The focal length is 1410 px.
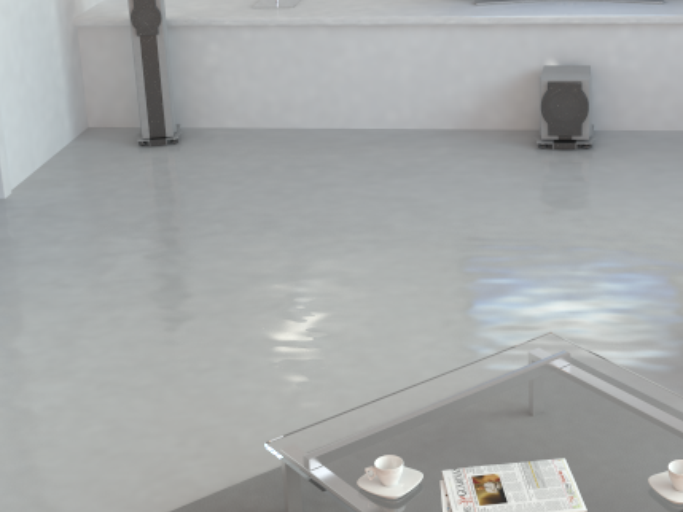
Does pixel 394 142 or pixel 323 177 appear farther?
pixel 394 142

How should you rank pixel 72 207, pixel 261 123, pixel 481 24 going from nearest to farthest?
pixel 72 207
pixel 481 24
pixel 261 123

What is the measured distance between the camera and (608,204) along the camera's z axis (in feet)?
21.5

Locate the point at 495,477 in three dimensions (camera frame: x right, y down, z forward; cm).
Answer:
(41, 59, 382)

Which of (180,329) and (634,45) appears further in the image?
(634,45)

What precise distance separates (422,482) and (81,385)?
1745 millimetres

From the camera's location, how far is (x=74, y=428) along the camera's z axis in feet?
16.1

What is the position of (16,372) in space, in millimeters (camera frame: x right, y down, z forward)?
(-1186, 421, 5322)

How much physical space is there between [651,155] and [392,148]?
4.49 feet

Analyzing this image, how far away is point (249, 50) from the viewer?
782cm

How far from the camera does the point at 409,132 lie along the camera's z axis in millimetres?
7746

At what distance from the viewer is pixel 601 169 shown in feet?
23.0

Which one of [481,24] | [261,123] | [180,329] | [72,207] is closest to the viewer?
[180,329]

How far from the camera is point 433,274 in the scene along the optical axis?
19.4ft

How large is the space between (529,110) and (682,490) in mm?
4148

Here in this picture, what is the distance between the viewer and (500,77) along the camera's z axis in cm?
759

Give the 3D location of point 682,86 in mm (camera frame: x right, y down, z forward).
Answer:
(1821, -902, 7414)

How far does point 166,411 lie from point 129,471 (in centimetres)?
39

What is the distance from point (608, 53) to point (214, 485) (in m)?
3.88

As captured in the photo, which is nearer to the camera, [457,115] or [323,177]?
[323,177]

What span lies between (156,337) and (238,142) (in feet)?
7.97

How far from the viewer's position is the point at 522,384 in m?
4.36

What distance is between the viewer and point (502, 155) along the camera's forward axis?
288 inches
